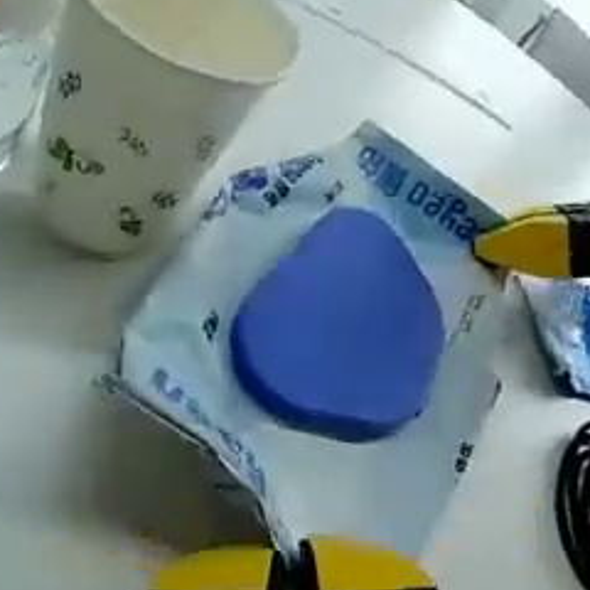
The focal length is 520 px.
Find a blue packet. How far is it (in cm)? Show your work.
Pixel: (340, 328)
Edges: (273, 267), (421, 408)
Apparent size = √((421 - 273)² + (408 - 267)²) = 204 px
Physical size ≈ 7.0 cm
Depth = focal length × physical size / apparent size = 520 × 7.0 / 204 = 17.8 cm
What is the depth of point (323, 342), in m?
0.169
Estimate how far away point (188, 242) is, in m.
0.171
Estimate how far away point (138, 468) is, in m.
0.131
